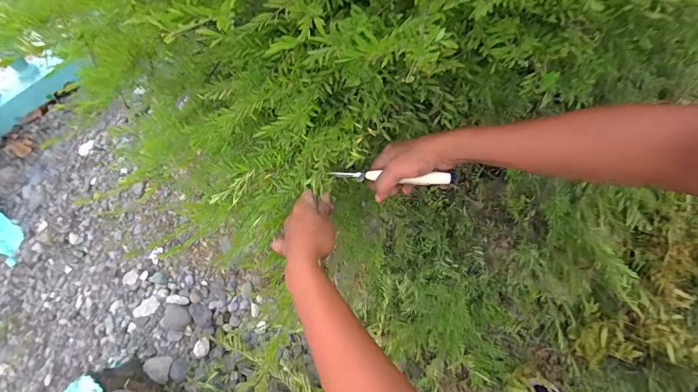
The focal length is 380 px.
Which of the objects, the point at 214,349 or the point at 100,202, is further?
the point at 100,202

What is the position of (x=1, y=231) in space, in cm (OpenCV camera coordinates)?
(-116.9, 11.8, 128.7)

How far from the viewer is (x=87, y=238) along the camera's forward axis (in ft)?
3.95

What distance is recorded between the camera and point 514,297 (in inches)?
42.73

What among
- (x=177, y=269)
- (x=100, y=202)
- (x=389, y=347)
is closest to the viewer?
(x=389, y=347)

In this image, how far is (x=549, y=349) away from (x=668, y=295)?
1.073 ft

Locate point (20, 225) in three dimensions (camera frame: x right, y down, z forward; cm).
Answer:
(-111.8, 9.9, 130.0)

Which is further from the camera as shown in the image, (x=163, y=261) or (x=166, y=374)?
(x=163, y=261)

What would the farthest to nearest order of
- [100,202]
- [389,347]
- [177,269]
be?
[100,202], [177,269], [389,347]

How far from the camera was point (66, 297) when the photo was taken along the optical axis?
1186 mm

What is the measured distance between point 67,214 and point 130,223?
276 millimetres

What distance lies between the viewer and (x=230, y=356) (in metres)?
1.03

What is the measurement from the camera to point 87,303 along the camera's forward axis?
3.811 ft

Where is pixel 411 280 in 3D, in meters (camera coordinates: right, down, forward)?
(0.164, 0.224, 1.013)

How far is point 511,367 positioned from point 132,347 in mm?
1025

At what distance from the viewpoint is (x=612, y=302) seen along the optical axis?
104.2 centimetres

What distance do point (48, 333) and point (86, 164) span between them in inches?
21.30

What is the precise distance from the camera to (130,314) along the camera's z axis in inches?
43.24

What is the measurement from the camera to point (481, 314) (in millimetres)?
1071

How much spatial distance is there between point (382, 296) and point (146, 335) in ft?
2.17

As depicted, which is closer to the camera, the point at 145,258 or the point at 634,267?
the point at 634,267

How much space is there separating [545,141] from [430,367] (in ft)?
2.68

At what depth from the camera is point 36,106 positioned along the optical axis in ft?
5.23
